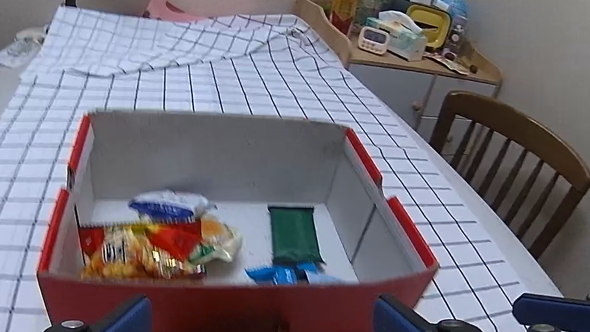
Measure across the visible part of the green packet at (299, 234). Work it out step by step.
True span ≈ 4.8 cm
Endpoints: (272, 237), (316, 233)
Apparent span = √((316 - 272)² + (237 - 233)²) = 44 px
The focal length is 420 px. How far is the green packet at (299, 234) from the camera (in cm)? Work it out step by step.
Distance from the camera = focal length · true span / apparent span = 420 · 4.8 / 44 = 45.8 cm
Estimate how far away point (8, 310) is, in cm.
30.2
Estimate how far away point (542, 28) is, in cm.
94.7
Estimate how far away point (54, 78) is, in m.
0.642
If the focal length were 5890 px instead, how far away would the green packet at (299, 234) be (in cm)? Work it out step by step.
Distance from the camera = focal length · true span / apparent span = 5890 · 4.8 / 44 = 642.5 cm
